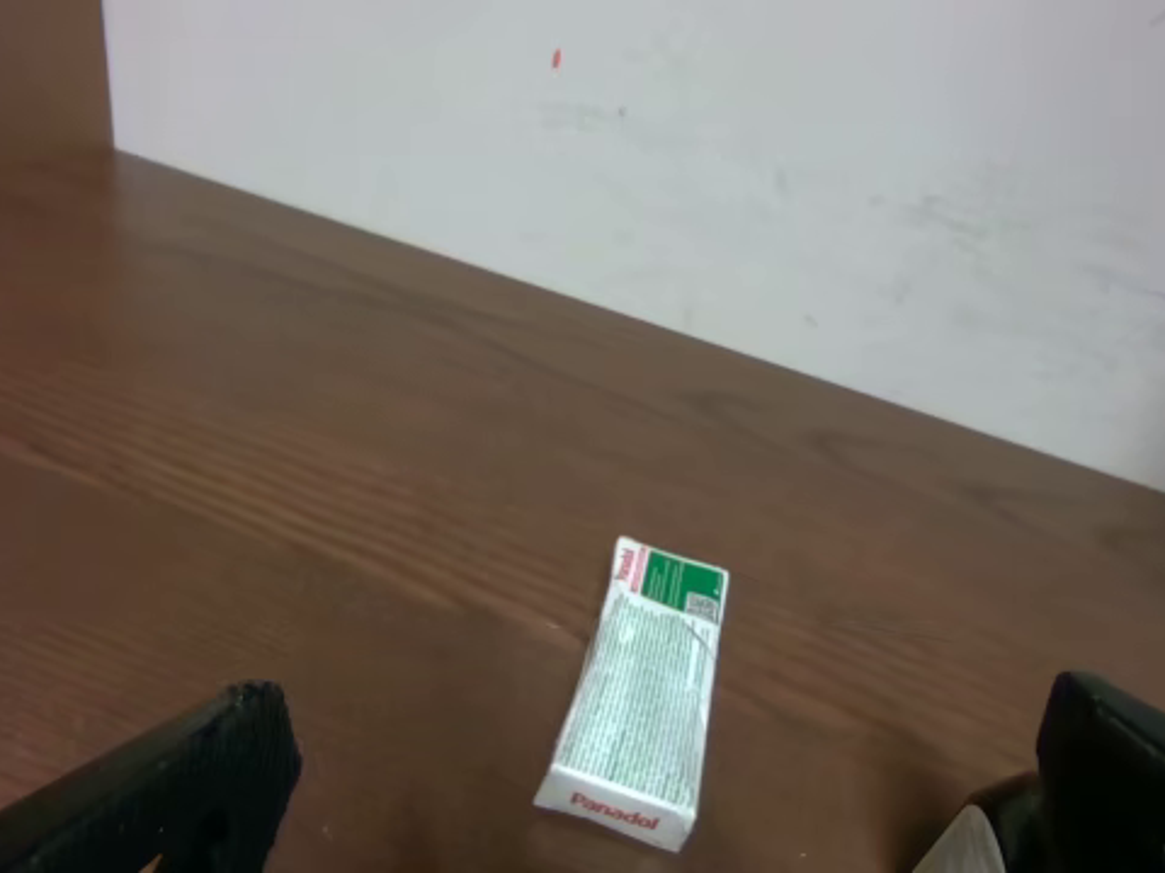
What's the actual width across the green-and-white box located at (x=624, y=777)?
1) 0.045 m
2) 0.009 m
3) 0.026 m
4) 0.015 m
1)
